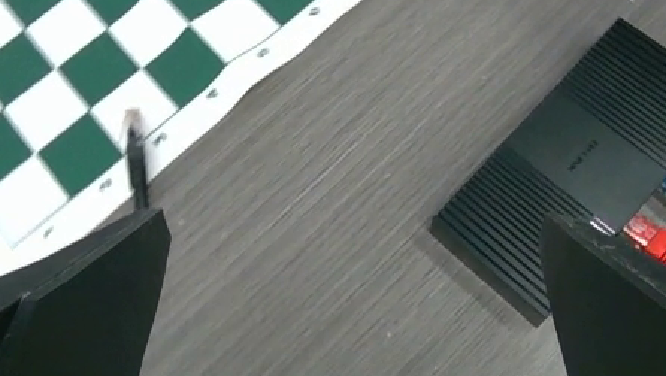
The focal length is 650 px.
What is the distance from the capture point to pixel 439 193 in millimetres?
320

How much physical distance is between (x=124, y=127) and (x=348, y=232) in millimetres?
132

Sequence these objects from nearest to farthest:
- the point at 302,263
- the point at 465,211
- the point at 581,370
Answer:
the point at 581,370 < the point at 465,211 < the point at 302,263

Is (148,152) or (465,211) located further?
(148,152)

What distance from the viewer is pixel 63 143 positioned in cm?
35.9

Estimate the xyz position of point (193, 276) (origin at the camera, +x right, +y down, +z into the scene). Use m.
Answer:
(-0.068, 0.043, 0.326)

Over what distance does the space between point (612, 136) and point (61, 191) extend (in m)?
0.28

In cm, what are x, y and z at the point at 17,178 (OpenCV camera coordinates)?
(-17.1, -0.6, 35.7)

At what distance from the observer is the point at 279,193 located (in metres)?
0.33

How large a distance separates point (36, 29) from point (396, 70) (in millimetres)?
216

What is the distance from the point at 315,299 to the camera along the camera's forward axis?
314 mm

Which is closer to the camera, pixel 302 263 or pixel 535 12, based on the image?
pixel 302 263

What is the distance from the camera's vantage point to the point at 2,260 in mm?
344

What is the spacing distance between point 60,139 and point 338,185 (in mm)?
158

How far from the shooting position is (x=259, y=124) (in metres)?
0.35

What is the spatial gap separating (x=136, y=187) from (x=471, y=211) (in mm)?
170

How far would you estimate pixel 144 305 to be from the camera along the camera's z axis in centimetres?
14.0

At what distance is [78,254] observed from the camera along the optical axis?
0.386 ft

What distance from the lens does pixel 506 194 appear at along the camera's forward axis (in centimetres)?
28.9

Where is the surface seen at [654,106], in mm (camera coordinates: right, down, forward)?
(150, -38, 290)

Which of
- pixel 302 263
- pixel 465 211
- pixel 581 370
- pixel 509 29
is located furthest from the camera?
pixel 509 29

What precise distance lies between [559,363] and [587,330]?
0.18m

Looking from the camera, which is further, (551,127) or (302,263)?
(302,263)
